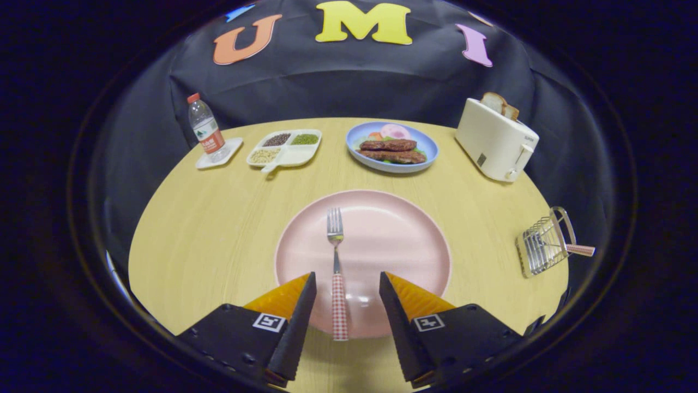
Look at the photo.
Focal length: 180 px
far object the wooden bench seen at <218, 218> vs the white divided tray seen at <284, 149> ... the white divided tray
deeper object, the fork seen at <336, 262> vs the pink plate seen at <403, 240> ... the pink plate
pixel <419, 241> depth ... 214 mm
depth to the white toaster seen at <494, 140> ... 264 mm
